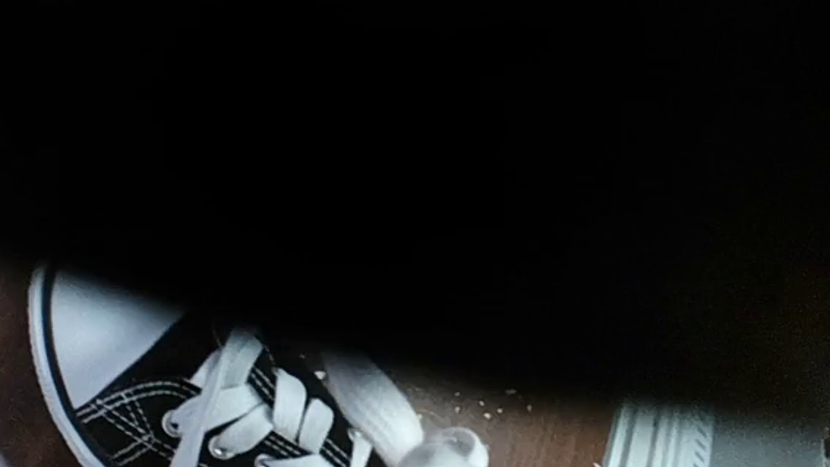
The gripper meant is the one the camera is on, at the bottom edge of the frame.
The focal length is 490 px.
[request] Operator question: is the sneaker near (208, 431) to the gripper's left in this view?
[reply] yes
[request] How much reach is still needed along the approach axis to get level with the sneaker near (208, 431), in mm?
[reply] 32 millimeters
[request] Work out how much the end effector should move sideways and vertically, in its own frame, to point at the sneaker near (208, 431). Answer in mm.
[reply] left: 61 millimeters / down: 34 millimeters
